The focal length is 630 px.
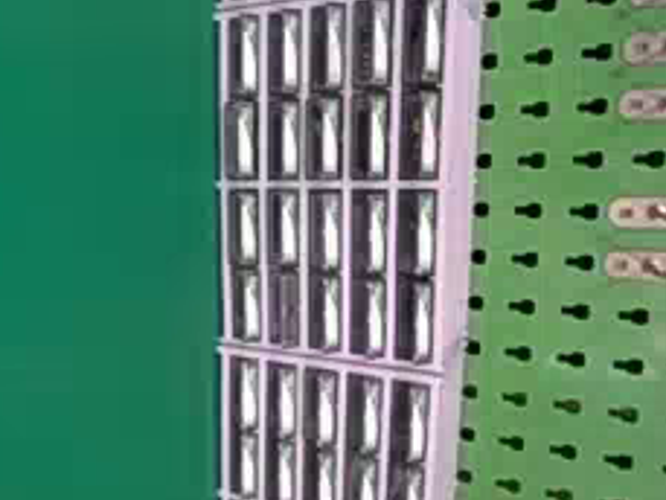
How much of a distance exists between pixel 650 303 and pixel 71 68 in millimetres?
558

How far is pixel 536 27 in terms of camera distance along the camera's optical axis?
657mm

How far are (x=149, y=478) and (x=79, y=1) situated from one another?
400 mm

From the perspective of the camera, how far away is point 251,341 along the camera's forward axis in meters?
0.625

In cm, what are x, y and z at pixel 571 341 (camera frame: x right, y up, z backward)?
(23.5, -9.3, -67.2)

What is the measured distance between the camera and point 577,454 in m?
0.681

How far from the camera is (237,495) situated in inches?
25.22

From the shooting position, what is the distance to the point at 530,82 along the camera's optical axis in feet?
2.172

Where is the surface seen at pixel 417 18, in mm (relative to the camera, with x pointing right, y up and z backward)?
(66, 190, -546)

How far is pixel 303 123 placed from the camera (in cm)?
57.9

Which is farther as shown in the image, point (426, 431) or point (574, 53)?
point (574, 53)

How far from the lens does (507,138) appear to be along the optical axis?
67.4cm

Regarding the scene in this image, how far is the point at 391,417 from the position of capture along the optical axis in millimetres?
577

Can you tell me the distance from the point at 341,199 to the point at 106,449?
0.973 feet

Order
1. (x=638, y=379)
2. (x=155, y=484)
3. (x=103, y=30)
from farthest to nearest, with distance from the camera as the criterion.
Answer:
1. (x=638, y=379)
2. (x=155, y=484)
3. (x=103, y=30)

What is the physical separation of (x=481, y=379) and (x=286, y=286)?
249 mm

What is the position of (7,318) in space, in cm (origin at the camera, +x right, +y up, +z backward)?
(-21.5, -4.5, -38.6)

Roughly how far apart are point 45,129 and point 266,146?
224 mm

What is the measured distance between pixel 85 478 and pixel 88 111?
0.284 m

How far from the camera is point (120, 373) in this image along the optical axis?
496 mm

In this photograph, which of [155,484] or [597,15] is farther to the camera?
[597,15]

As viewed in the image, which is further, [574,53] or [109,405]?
[574,53]

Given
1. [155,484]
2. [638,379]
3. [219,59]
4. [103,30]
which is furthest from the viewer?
[638,379]
